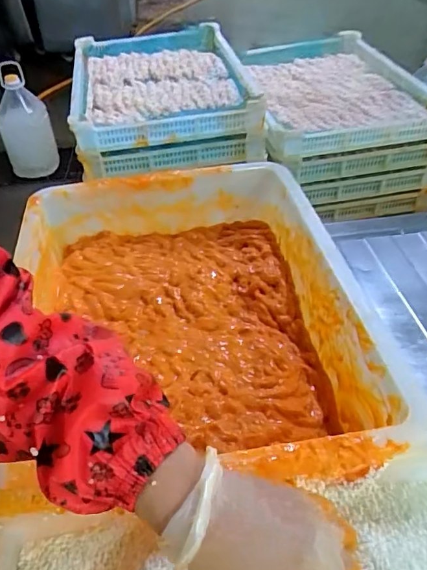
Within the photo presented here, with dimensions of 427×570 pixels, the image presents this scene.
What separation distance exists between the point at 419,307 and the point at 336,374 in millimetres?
237

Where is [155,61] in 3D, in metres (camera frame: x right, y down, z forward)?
(-0.153, -0.578, 1.279)

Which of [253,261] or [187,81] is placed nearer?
[253,261]

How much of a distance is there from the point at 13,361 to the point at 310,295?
396 mm

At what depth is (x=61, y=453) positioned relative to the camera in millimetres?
245

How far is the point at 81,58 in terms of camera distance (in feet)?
4.115

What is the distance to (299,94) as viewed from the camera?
4.132 ft

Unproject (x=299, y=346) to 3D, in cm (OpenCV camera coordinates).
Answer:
(11.0, 7.9, 60.1)

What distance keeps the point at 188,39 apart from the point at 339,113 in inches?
19.35

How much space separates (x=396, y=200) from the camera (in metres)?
1.155

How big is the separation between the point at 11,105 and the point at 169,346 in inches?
89.16

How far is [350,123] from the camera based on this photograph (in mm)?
1113

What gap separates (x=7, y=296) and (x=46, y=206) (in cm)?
44.2

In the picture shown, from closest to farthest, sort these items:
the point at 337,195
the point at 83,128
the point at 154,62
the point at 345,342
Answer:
the point at 345,342
the point at 83,128
the point at 337,195
the point at 154,62

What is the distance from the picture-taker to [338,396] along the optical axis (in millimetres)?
531

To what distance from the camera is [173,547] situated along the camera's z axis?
25.4 cm

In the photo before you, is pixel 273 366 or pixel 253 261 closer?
pixel 273 366

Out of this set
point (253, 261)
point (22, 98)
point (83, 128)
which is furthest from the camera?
point (22, 98)

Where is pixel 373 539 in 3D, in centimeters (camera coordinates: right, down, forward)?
(12.0, 19.0, 33.9)

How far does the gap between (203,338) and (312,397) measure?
0.490ft

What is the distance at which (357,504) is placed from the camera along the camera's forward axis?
14.79 inches

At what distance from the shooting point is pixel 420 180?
112.2 cm

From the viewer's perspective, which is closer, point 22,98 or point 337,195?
point 337,195
